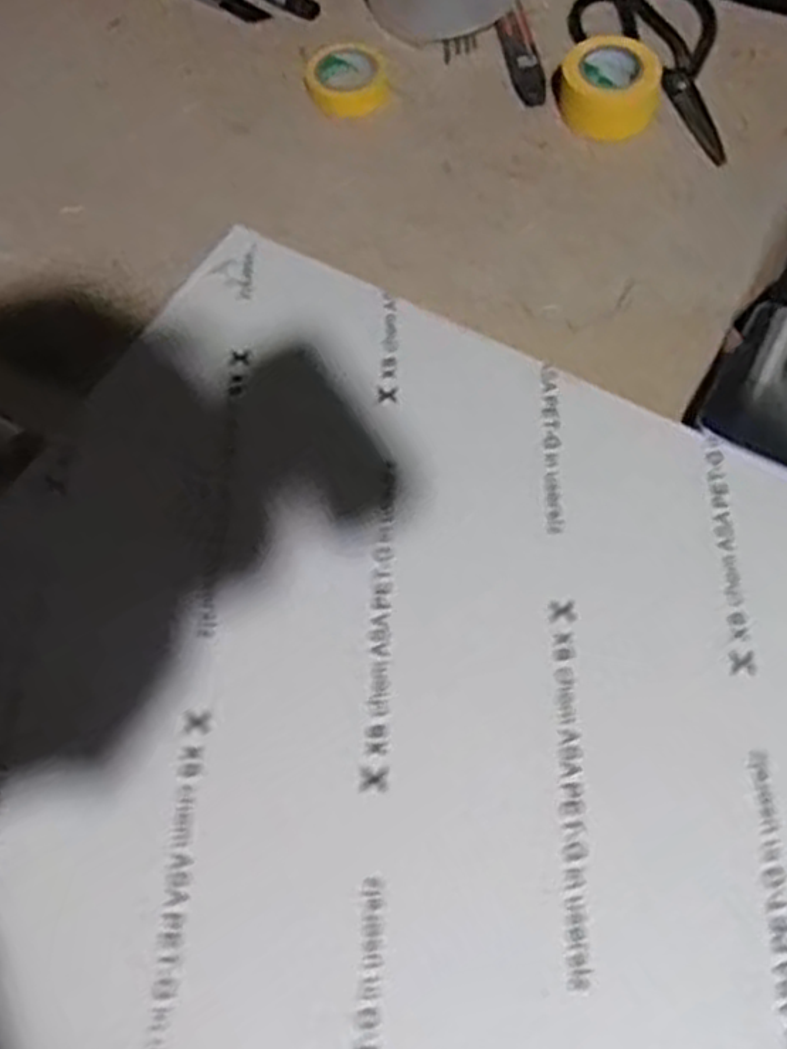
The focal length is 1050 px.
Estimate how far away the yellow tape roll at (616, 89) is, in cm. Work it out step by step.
Opposite edges: (609, 35), (609, 144)
Actual size ≈ 7.4 cm
Size in the image = 144 - 35 = 109 px
Depth = focal length * actual size / size in the image = 1050 * 7.4 / 109 = 71.3 cm
